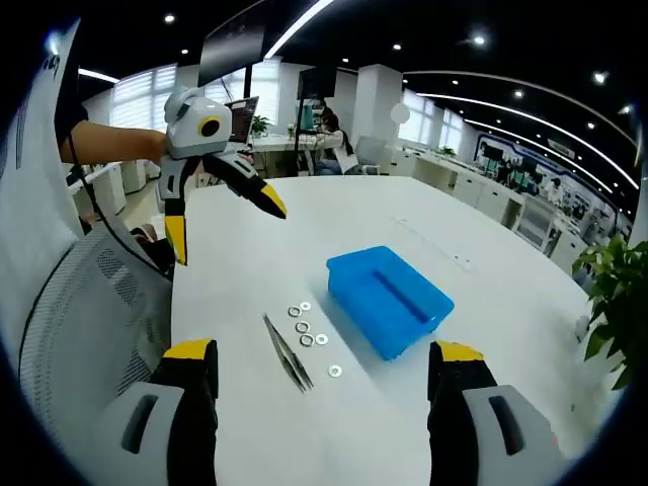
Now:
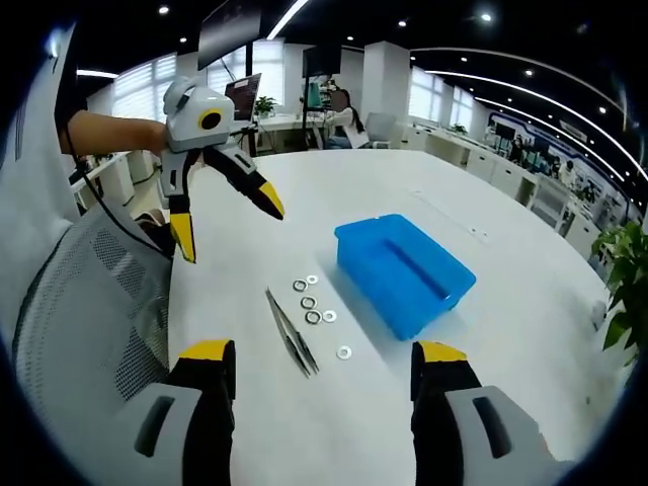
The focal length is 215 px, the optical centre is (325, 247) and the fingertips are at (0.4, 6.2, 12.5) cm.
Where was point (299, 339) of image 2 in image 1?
[295, 360]
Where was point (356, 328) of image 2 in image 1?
[346, 350]
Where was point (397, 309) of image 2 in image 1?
[382, 333]
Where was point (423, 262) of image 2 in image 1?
[406, 290]
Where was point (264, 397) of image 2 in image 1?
[264, 410]
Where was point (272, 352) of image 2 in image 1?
[271, 371]
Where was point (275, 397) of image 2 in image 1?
[275, 410]
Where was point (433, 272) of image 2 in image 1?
[416, 299]
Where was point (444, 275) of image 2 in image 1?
[426, 302]
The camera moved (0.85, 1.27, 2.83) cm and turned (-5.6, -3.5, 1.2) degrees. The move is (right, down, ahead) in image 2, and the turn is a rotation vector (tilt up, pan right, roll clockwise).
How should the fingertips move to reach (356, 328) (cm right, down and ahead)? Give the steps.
In image 1: (346, 350)
Lens distortion: small
Without the rotation = (346, 350) rotated by (5.6, 3.5, -1.2) degrees = (360, 325)
Disparity in x = 360 − 356 = 4 px, too small to triangulate
Estimated depth ≈ 22.6 cm
Right of the camera ≈ 3.5 cm
Down from the camera ≈ 9.0 cm
Offset = (right, down, depth) − fingertips = (3.5, 9.0, 22.6) − (0.4, 6.2, 12.5) = (3.1, 2.8, 10.1) cm
Would the fingertips close on that exact spot? no
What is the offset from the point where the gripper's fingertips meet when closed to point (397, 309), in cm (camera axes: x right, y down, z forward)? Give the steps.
In image 1: (382, 333)
Lens distortion: small
Without the rotation = (382, 333) rotated by (5.6, 3.5, -1.2) degrees = (396, 309)
Disparity in x = 396 − 397 = -1 px, too small to triangulate
Estimated depth ≈ 20.4 cm
Right of the camera ≈ 7.3 cm
Down from the camera ≈ 6.3 cm
Offset = (right, down, depth) − fingertips = (7.3, 6.3, 20.4) − (0.4, 6.2, 12.5) = (6.9, 0.1, 7.9) cm
Would the fingertips close on that exact spot? no
